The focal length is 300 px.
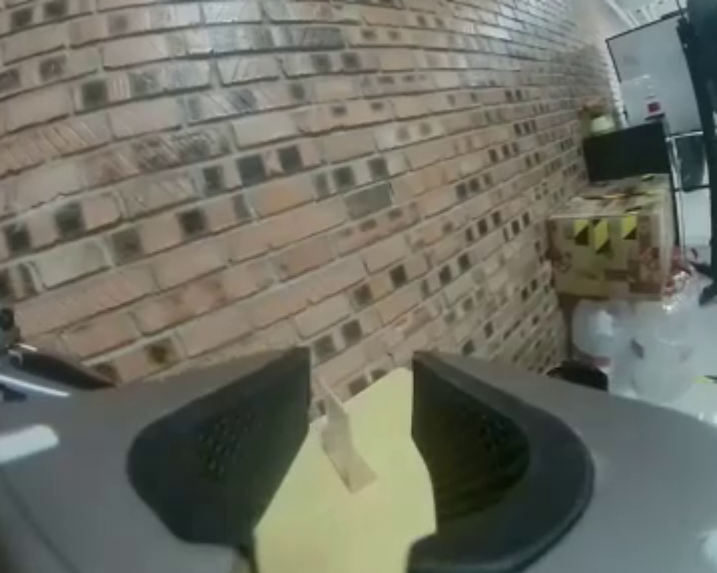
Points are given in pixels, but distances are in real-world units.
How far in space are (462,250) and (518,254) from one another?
293 millimetres

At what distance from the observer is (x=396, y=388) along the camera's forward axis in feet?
2.113

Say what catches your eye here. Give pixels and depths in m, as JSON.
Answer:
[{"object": "small pale slip", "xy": [344, 442], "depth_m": 0.441}]

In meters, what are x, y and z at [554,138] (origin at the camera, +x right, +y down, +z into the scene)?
(0.833, -0.574, 1.027)

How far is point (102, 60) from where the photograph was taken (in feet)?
1.004

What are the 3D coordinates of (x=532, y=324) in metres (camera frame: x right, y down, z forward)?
(0.620, 0.160, 1.032)

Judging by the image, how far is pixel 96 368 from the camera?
1.327 feet

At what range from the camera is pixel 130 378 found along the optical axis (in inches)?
17.11

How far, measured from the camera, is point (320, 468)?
0.501 meters

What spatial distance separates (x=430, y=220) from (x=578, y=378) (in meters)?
0.864

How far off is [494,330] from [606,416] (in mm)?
919

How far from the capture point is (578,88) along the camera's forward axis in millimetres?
1186

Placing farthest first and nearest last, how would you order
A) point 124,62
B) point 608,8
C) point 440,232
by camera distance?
point 608,8
point 440,232
point 124,62

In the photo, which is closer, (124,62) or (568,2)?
(124,62)

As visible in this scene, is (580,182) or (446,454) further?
(580,182)

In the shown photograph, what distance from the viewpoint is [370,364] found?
67.3 cm

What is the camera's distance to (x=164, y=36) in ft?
1.127

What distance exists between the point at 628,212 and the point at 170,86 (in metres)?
1.264
